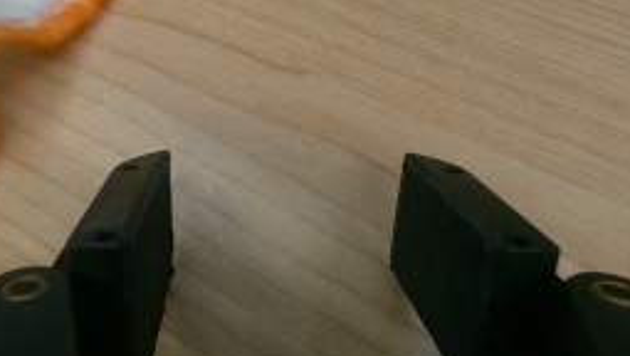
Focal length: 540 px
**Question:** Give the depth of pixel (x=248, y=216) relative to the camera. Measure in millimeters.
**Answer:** Its depth is about 117 millimeters.

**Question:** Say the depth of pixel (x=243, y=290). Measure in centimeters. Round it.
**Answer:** Roughly 11 centimeters.

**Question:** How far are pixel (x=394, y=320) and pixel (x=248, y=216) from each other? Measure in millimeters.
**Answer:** About 37 millimeters, straight-line.

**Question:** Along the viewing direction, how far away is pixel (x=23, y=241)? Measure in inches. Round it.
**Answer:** The camera is 4 inches from pixel (x=23, y=241).

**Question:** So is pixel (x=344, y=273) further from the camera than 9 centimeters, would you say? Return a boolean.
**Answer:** true

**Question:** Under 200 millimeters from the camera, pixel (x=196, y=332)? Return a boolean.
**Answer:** true

